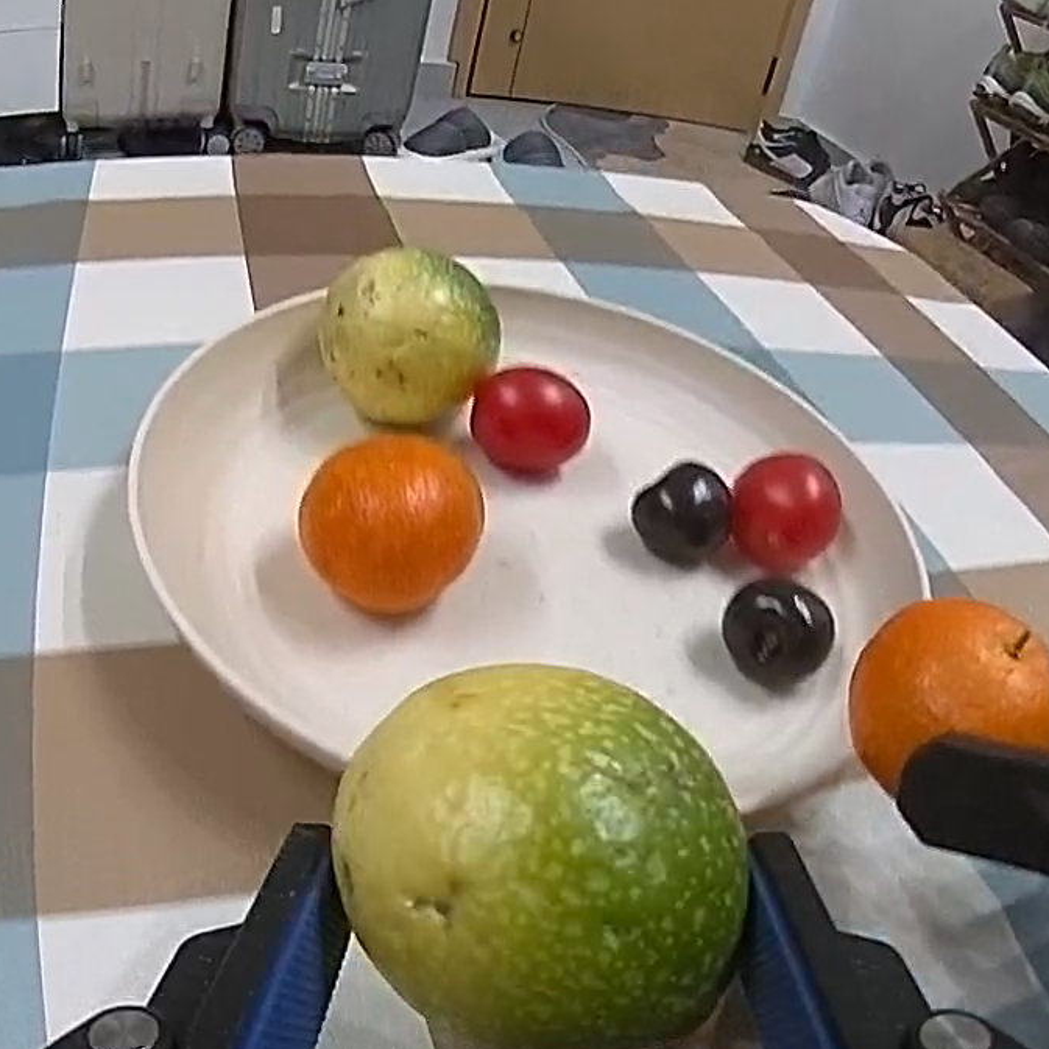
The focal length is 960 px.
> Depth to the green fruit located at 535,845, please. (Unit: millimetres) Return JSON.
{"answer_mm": 94}
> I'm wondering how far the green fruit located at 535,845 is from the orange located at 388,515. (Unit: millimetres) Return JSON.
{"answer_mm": 113}
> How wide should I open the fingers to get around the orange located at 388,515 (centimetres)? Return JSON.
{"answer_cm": 3.9}
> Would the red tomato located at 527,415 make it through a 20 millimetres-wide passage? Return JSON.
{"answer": false}
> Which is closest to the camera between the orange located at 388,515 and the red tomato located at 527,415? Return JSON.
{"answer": "orange"}
